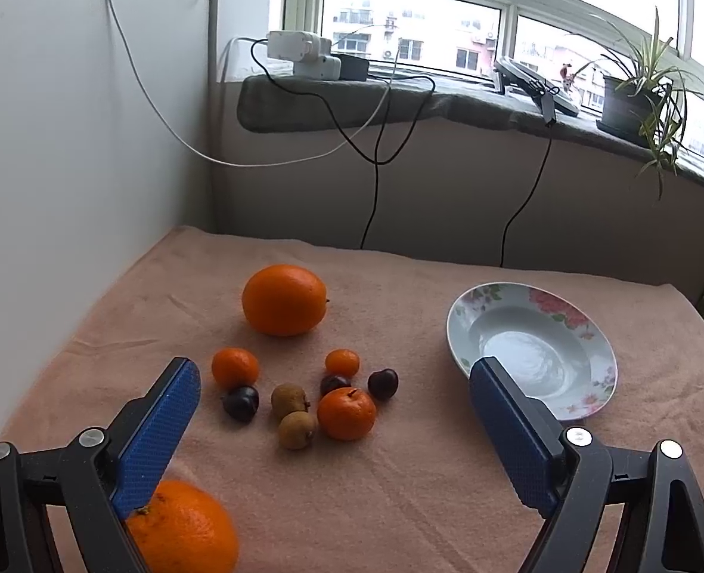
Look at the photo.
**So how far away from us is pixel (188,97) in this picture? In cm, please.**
43.0

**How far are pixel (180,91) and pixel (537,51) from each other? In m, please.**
1.258

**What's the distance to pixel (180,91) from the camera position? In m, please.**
0.401

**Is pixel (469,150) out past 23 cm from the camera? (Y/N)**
Y

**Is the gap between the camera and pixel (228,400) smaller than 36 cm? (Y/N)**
Y

